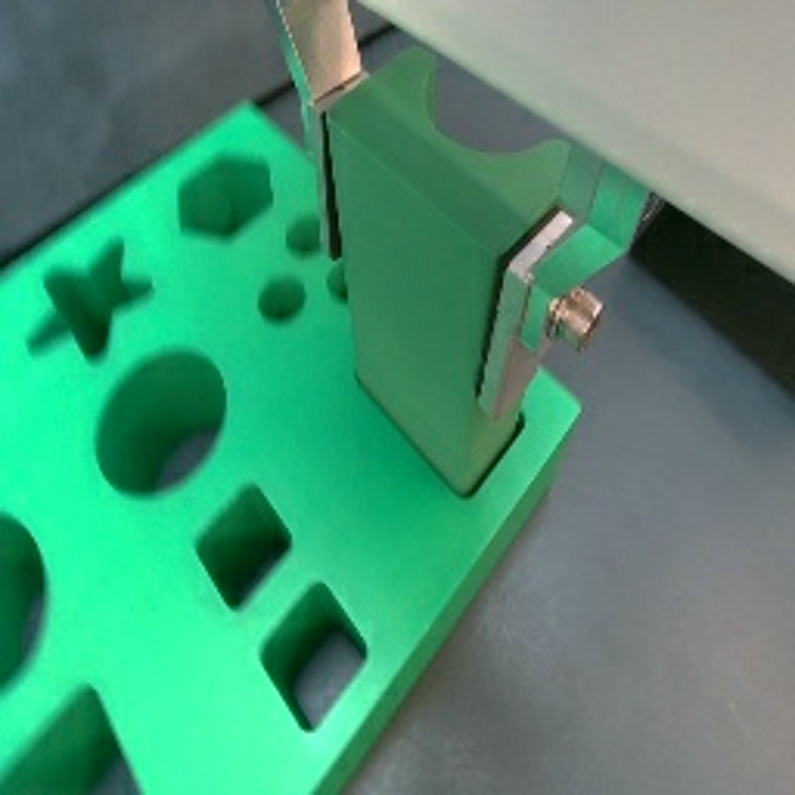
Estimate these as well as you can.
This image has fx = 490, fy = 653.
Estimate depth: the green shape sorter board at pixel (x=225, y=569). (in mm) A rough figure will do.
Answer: 196 mm
